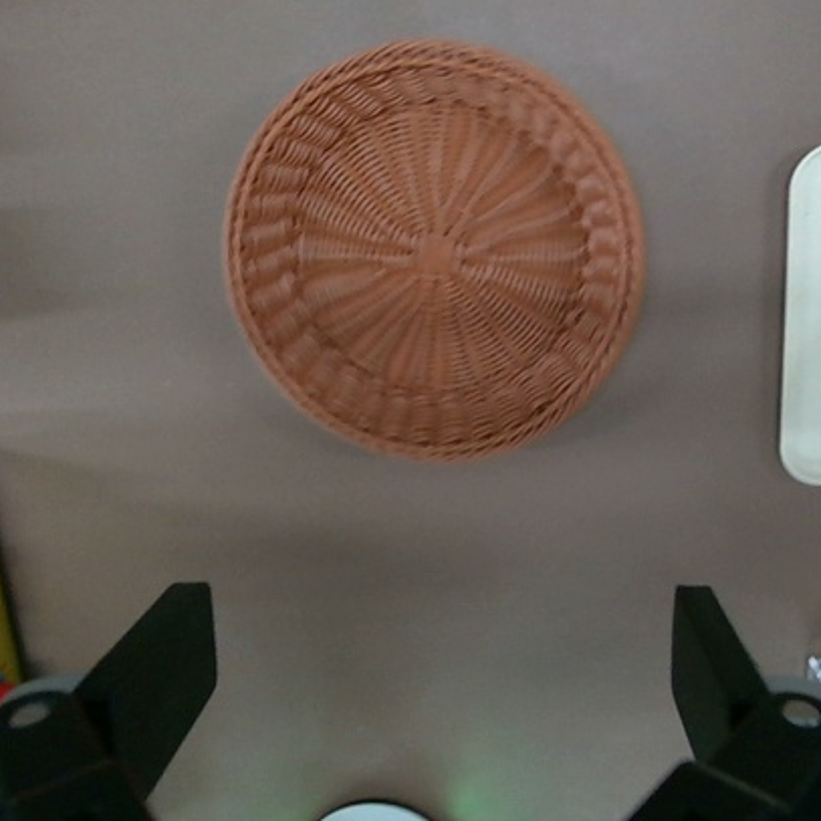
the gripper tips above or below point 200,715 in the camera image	above
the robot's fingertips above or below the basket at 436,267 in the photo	below
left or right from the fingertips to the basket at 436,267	left
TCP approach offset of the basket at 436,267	43 centimeters
